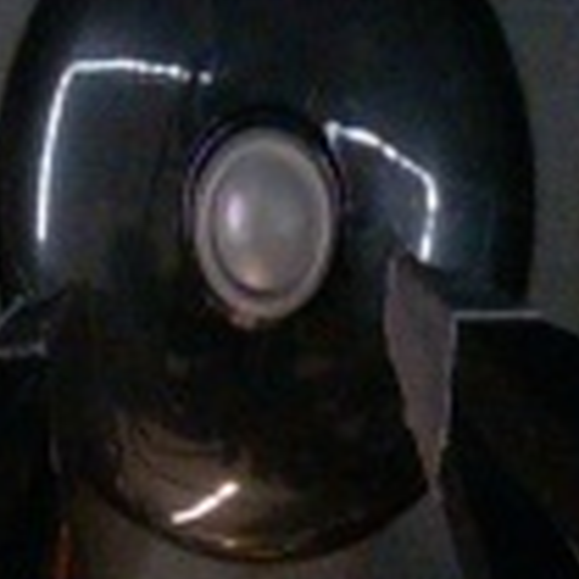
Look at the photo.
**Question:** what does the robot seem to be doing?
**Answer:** it looks like it's reaching for or handling a shiny lid, though it's hard to be sure from one photo.

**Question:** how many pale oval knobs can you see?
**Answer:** just one

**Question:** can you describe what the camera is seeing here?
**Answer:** a shiny, dark rounded object that looks like a lid fills most of the view, with a pale oval knob near its middle. bright streaks of light reflect off its glossy surface. dark gripper fingers come in from the left and right sides, and the whole picture is dim and blurry.

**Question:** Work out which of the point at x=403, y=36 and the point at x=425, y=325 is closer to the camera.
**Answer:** The point at x=425, y=325.

